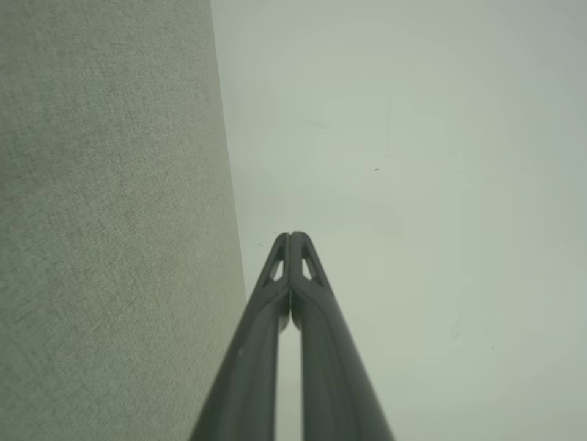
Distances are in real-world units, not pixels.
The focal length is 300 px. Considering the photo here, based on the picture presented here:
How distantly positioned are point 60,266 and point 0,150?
0.06m

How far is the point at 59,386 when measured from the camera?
149mm

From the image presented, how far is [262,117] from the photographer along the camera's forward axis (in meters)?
0.52

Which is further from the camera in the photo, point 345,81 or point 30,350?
point 345,81

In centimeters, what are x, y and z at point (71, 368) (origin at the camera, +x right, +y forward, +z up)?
(-12.7, 15.8, -8.5)

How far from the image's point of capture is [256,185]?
54.9cm

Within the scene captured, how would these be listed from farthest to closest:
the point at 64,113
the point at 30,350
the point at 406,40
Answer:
the point at 406,40, the point at 64,113, the point at 30,350

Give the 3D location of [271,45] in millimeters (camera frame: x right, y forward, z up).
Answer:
(-35, 492, 288)

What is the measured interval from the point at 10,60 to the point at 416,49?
0.49 metres

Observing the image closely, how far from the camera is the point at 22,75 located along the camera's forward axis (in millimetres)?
138

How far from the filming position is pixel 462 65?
17.89 inches

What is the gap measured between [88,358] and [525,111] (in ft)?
2.04

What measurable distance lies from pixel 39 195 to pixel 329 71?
449 mm

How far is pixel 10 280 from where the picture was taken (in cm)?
12.9

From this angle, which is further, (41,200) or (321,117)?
(321,117)

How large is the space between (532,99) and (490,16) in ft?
0.46

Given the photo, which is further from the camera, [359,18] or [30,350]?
[359,18]

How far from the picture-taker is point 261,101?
0.51 m

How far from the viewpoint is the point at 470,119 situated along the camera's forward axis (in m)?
0.48

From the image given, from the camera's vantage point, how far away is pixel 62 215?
0.16m

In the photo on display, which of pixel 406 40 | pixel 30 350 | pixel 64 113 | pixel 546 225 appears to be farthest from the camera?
pixel 546 225

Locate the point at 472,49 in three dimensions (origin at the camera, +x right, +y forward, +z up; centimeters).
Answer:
(26.8, 44.6, 25.6)

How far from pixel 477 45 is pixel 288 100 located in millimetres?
294
